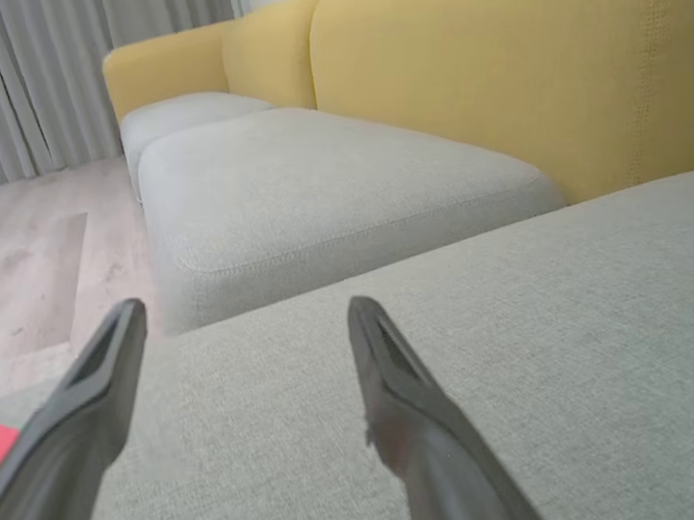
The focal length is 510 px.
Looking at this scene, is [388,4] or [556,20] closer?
[556,20]

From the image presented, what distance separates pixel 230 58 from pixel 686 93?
2112mm

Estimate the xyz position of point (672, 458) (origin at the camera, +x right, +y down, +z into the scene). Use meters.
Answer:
(0.138, 0.085, 0.241)

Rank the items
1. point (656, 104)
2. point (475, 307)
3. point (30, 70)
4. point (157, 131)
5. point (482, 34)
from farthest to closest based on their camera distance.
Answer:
point (30, 70) > point (157, 131) > point (482, 34) > point (656, 104) > point (475, 307)

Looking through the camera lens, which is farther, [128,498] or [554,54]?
[554,54]

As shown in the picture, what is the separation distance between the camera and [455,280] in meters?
0.41

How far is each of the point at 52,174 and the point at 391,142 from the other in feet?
9.32

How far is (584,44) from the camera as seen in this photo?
0.72 metres

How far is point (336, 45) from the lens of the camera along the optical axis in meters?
1.40

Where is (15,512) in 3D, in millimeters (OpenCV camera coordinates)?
(-40, 31, 54)

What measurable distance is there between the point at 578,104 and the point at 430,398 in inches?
30.32

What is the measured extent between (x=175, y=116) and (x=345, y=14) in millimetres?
816

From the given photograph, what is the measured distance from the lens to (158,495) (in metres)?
0.24

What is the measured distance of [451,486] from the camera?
0.07 metres

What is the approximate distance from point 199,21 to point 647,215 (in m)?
3.33

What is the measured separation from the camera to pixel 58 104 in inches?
117.53

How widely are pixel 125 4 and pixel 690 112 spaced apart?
10.581 ft

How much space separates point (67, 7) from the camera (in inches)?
112.04

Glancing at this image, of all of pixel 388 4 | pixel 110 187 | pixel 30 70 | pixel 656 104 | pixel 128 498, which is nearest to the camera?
pixel 128 498

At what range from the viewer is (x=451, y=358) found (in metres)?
0.32

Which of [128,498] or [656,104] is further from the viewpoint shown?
[656,104]

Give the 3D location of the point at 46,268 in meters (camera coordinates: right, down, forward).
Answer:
(-1.001, 0.026, 1.551)

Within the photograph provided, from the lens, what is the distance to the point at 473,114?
95.0 centimetres
